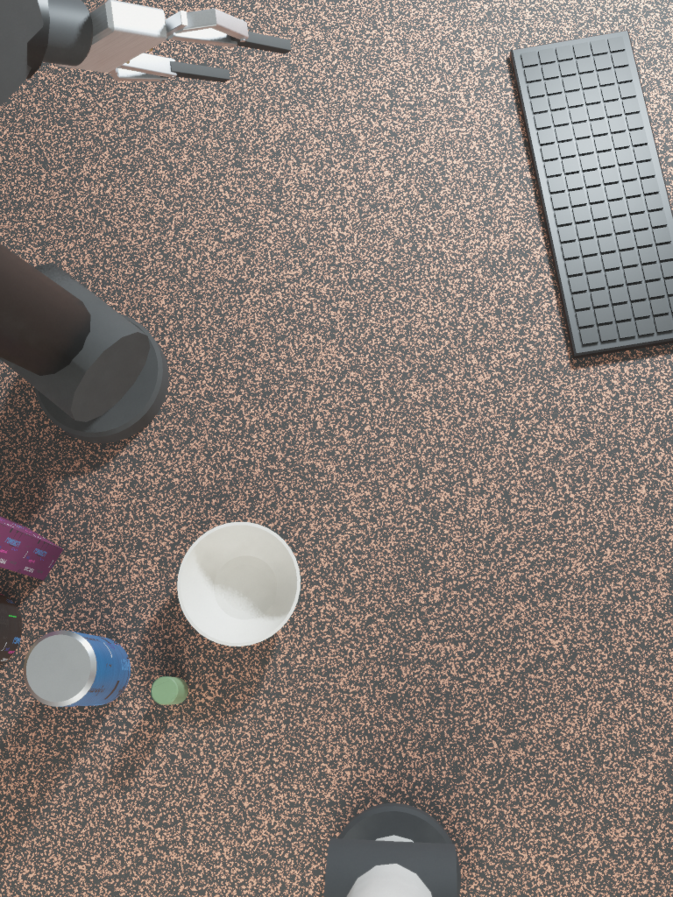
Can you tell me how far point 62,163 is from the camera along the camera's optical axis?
1.17 m

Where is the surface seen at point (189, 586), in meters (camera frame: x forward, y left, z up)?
(1.018, 0.143, -0.135)

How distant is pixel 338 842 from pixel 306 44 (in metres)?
0.85

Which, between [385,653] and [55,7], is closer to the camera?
[55,7]

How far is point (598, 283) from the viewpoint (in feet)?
3.51

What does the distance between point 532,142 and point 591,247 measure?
5.35 inches

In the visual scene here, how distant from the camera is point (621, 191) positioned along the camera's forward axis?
1091 mm

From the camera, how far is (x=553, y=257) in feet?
3.57

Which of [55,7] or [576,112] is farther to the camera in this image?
[576,112]

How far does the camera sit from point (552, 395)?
1.06 meters

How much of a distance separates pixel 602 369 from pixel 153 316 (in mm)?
474

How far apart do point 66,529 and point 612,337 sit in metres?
0.59

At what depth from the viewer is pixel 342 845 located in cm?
81.7

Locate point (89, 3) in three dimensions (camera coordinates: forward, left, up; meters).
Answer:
(1.211, 0.287, 0.517)

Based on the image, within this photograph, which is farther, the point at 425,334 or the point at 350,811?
the point at 425,334

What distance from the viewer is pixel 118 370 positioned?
3.186ft

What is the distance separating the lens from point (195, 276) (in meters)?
1.12

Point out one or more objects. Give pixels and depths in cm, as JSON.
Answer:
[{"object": "keyboard", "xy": [599, 191], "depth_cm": 109.3}, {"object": "can", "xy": [75, 669], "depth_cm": 91.3}]
